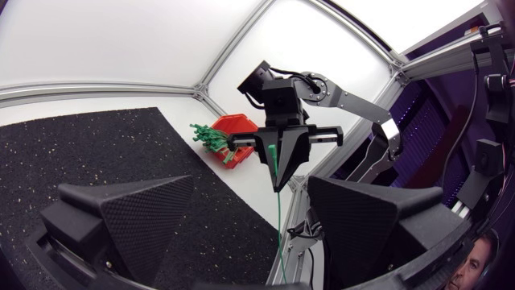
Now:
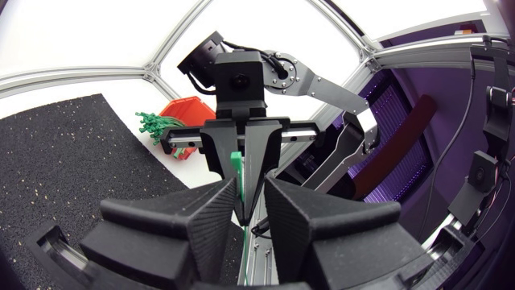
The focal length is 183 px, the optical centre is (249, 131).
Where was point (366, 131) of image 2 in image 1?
[390, 139]
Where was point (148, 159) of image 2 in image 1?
[199, 164]
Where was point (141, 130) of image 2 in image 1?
[194, 139]
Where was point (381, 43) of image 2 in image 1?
[407, 55]
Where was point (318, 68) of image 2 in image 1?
[352, 85]
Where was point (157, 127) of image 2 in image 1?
[209, 137]
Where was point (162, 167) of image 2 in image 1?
[212, 172]
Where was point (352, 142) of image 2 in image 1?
[379, 150]
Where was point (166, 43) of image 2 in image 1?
[213, 66]
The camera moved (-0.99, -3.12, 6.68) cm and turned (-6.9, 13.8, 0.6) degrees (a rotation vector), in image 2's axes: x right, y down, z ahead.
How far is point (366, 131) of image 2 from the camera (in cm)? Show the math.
In image 1: (390, 139)
Lens distortion: too large to triangulate
Depth by eye ≈ 30.4 cm
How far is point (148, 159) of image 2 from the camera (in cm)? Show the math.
In image 1: (199, 164)
Lens distortion: too large to triangulate
Depth by eye ≈ 40.4 cm
